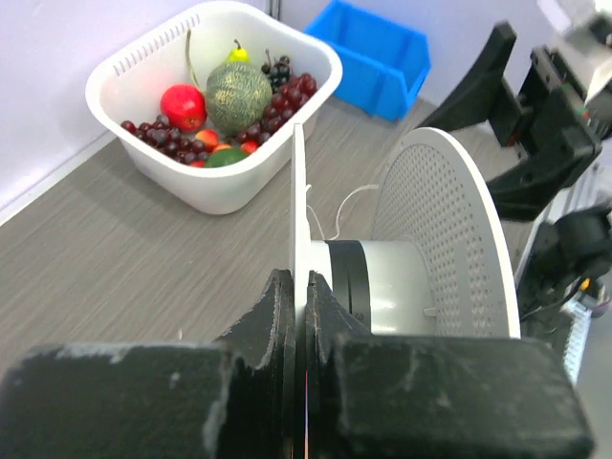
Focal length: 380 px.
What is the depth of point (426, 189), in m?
0.177
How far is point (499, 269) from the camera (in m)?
0.116
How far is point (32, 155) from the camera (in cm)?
58.0
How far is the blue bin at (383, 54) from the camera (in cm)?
74.5
